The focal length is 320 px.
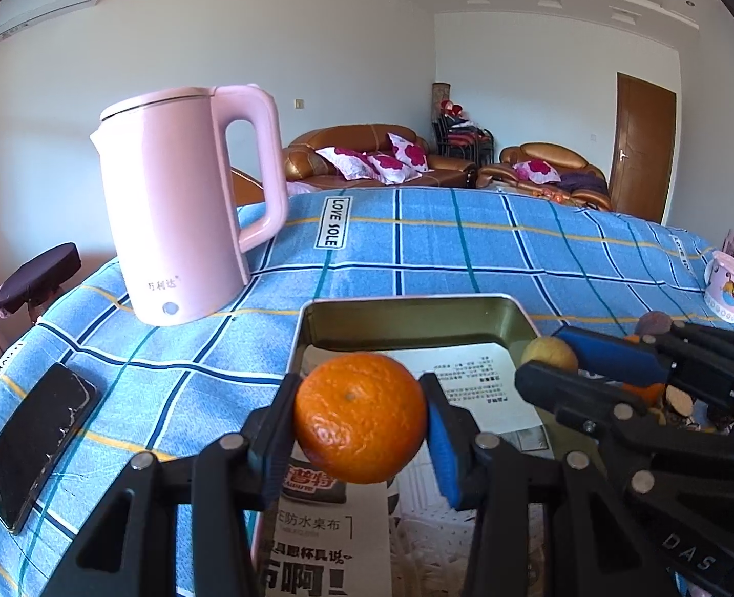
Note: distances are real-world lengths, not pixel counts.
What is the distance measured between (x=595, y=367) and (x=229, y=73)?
2587 millimetres

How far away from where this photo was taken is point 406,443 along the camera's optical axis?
0.087m

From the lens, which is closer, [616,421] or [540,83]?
[616,421]

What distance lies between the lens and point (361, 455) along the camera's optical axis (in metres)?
0.083

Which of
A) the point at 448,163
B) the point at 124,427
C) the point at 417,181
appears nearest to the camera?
the point at 124,427

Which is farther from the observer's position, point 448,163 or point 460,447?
point 448,163

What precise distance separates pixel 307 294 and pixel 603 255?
40.0cm

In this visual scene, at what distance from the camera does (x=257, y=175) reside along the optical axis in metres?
2.270

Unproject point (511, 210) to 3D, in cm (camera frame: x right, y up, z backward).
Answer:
(19.9, 12.1, -38.8)

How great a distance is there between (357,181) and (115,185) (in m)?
2.015

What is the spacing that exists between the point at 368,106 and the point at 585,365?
351.0 centimetres

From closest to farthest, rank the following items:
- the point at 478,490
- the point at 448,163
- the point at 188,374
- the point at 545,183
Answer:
the point at 478,490 < the point at 188,374 < the point at 545,183 < the point at 448,163

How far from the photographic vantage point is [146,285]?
0.784 feet

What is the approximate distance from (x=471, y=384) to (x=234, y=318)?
0.671ft

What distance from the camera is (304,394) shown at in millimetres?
96

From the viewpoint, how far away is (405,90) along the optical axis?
10.751ft

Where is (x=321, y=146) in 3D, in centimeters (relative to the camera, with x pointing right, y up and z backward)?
(-36.4, 125.1, -234.3)

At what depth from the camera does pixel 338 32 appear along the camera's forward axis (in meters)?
2.244

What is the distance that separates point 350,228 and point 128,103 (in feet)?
0.925

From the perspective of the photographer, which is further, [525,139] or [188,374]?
[525,139]

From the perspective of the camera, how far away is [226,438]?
0.074 meters

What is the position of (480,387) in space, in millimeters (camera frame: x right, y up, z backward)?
(77, -60, -196)

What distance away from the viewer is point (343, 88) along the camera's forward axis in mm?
2597
